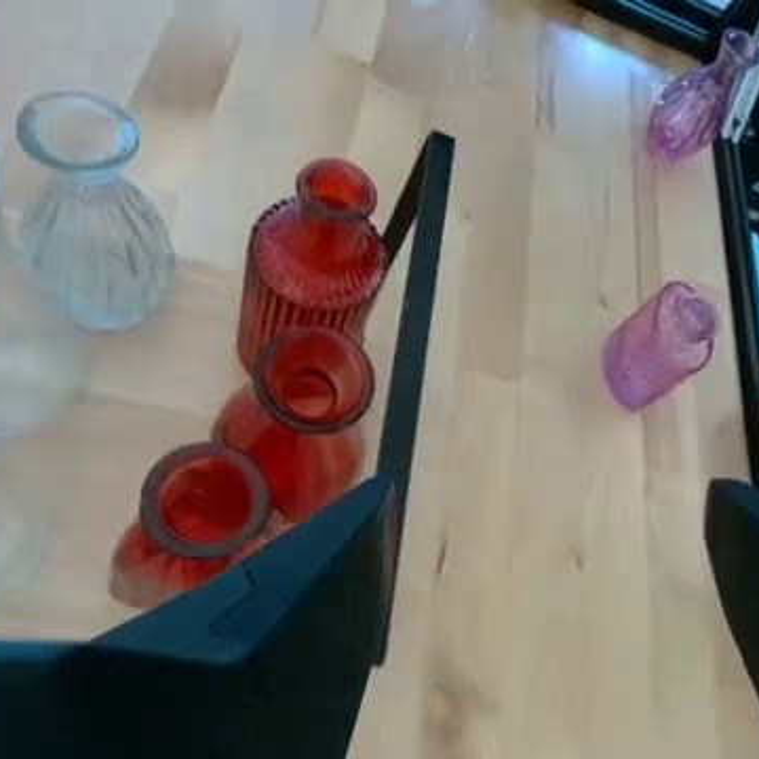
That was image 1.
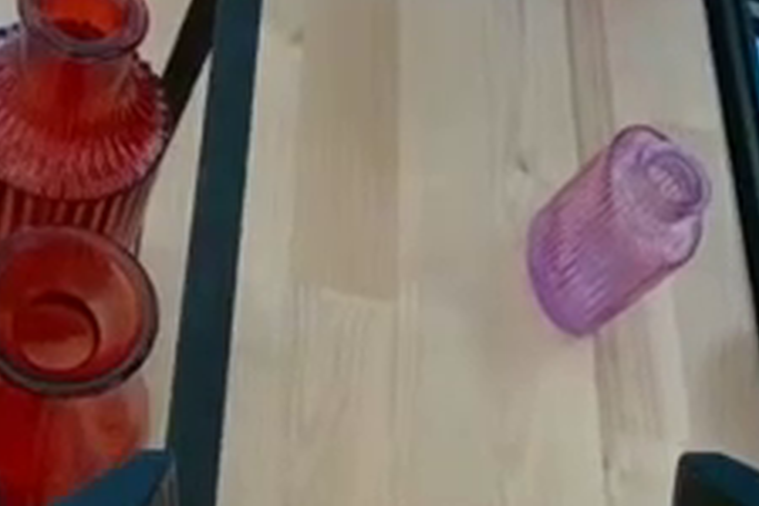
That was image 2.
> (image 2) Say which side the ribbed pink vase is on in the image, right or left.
Right.
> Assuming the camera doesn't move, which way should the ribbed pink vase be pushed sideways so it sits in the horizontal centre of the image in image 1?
Left.
